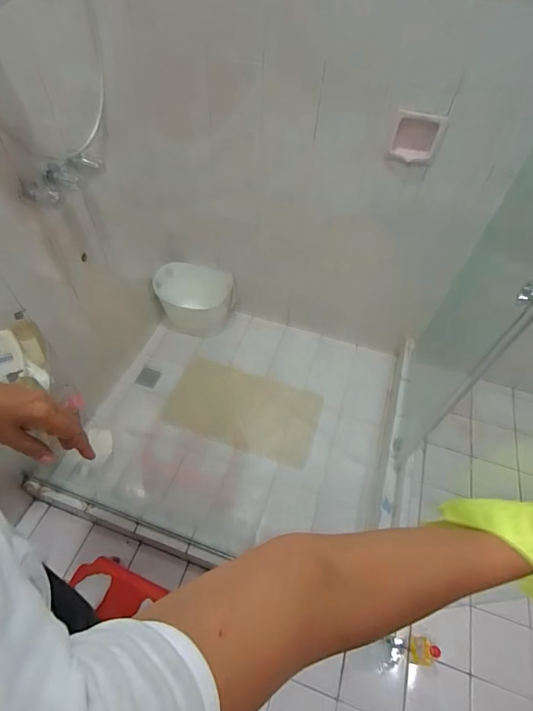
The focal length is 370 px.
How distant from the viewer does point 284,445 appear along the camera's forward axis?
5.760ft

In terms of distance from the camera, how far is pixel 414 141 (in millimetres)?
1318

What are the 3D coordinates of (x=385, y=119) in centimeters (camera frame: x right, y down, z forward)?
(41.3, -81.9, 131.3)

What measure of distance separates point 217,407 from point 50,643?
1.749m

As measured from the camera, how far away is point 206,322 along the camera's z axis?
215.9cm

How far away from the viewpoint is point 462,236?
5.201ft

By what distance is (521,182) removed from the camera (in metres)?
1.318

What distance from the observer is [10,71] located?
3.054ft

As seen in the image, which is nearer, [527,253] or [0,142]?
[0,142]

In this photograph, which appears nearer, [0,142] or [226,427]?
[0,142]

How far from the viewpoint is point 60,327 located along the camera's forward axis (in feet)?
4.194

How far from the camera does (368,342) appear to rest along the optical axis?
2.141 meters

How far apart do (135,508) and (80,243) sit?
1.036m

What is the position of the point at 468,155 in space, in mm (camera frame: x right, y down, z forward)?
(717, -709, 1346)

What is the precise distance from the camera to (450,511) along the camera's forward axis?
39.9 cm

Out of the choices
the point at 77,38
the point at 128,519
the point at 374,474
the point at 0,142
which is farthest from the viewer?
the point at 374,474

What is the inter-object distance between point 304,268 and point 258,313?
0.410 m

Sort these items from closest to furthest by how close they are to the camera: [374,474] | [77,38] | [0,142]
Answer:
[0,142]
[77,38]
[374,474]

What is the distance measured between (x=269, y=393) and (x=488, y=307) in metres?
1.108

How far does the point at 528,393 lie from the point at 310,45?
6.514 feet

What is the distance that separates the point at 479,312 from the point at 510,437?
0.679 m

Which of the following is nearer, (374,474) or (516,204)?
(516,204)

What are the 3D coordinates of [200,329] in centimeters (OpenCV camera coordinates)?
(-39.6, -15.7, 222.5)
